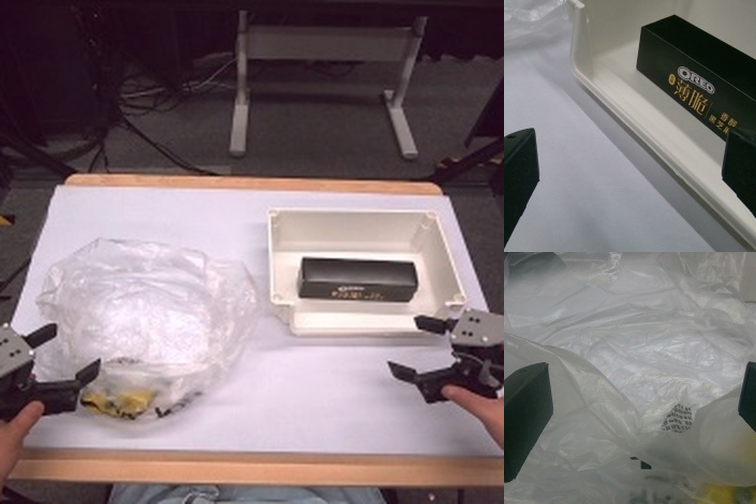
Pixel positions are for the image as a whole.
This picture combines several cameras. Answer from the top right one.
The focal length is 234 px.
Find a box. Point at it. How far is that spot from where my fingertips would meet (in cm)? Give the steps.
Where the fingertips would meet: pixel (628, 136), depth ~ 11.2 cm
Box: pixel (731, 86), depth ~ 18.4 cm
Forward = object depth - fingertip depth = 18.4 - 11.2 = 7.2 cm
Right of the fingertips ~ 8.8 cm
Down from the fingertips ~ -3.6 cm
Total distance = sqrt(forward**2 + right**2 + down**2) = sqrt(7.2**2 + 8.8**2 + (-3.6)**2) = 11.9 cm
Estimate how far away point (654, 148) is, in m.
0.192
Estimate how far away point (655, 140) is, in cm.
20.0
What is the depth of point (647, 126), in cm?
22.1
